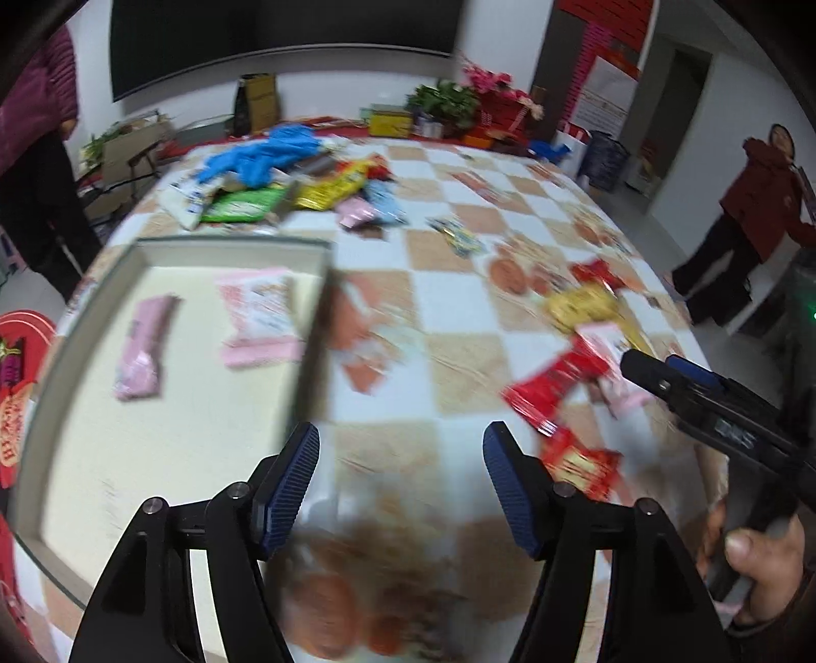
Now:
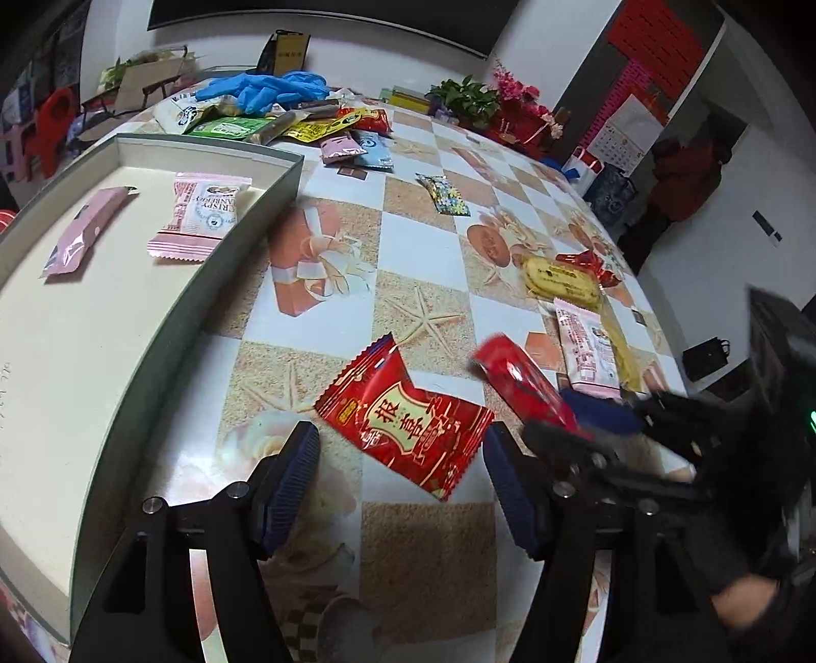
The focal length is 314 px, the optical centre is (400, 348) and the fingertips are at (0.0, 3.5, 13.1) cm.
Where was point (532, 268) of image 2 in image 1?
[555, 306]
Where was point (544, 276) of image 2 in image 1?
[566, 310]
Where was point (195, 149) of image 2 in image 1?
[224, 246]
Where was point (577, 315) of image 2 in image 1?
[599, 335]
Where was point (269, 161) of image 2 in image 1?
[302, 248]
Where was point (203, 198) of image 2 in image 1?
[255, 302]
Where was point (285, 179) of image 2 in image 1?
[322, 265]
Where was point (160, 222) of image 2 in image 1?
[220, 332]
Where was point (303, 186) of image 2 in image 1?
[334, 261]
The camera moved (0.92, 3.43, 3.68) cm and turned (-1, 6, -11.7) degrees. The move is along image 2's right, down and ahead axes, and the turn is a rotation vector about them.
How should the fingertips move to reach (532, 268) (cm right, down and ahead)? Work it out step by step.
Same point in image 1: (555, 306)
Lens distortion: too large to triangulate
Depth ≈ 22.4 cm
Right of the camera ≈ 10.3 cm
Down from the camera ≈ -6.3 cm
From the fingertips = (right, down, depth) - fingertips = (10.3, -6.3, 22.4) - (0.0, 3.5, 13.1) = (10.3, -9.8, 9.3) cm
Is that point where the fingertips would close? no
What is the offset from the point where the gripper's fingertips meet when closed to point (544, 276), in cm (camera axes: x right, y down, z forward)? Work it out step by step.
Same point in image 1: (566, 310)
Lens distortion: too large to triangulate
Depth ≈ 22.2 cm
Right of the camera ≈ 11.2 cm
Down from the camera ≈ -5.6 cm
From the fingertips = (right, down, depth) - fingertips = (11.2, -5.6, 22.2) - (0.0, 3.5, 13.1) = (11.2, -9.1, 9.1) cm
Is that point where the fingertips would close? no
